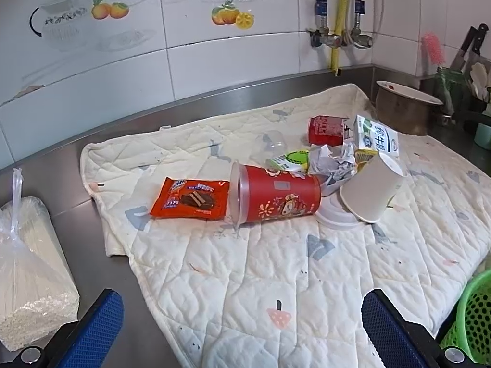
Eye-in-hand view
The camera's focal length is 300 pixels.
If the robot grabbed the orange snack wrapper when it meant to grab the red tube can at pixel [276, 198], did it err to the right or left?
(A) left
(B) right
(A)

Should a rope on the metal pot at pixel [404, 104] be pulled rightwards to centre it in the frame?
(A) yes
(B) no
(B)

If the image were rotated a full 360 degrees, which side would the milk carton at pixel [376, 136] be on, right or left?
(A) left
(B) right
(B)

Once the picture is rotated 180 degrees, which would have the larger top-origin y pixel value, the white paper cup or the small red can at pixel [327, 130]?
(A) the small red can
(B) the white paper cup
(A)

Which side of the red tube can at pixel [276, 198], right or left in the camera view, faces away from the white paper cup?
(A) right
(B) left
(B)

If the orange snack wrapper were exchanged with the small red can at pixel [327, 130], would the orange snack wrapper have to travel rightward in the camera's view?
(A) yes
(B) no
(A)

